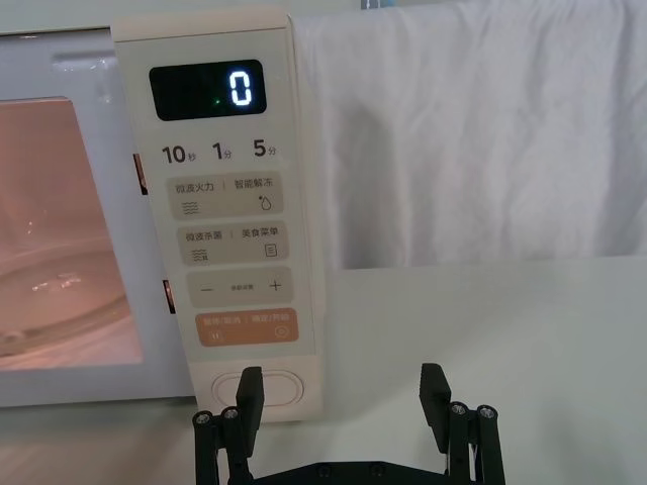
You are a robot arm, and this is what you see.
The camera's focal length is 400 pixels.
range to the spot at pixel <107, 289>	15.1 inches
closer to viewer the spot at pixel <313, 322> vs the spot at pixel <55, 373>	The spot at pixel <313, 322>
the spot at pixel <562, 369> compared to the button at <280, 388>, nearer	The button at <280, 388>
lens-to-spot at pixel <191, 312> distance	9.1 inches
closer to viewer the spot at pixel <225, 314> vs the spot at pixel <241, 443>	The spot at pixel <241, 443>
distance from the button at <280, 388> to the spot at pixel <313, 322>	2.1 inches
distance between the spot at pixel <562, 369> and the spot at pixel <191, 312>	11.2 inches
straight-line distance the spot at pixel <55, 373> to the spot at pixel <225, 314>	6.0 inches
